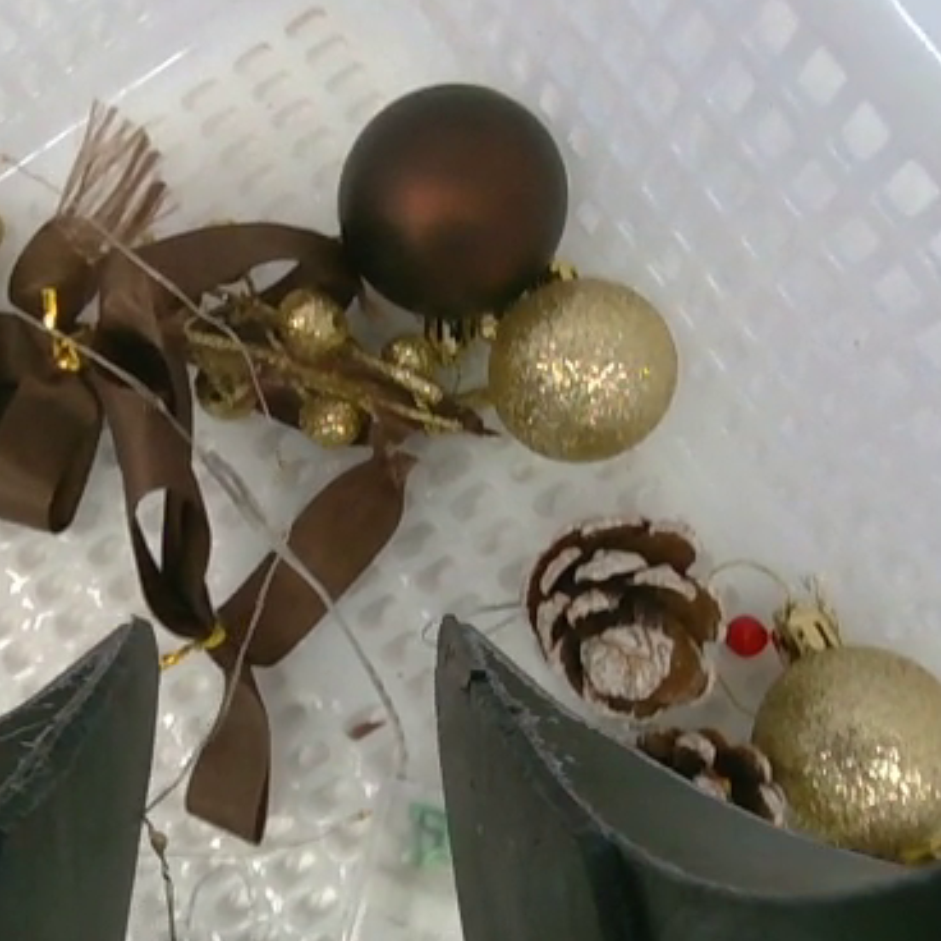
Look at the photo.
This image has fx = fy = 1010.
### If the image were wrongly displayed as its mirror image, which way would one look from the pine cone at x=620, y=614 to find the brown bauble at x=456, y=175, left or right?
right

### If this photo were flipped top-to-bottom, would the brown bauble appear to the right or left of the pine cone?
left

### If paint floods the photo upward from the bottom, does the brown bauble stay clear of it longer than the gold ball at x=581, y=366?
yes

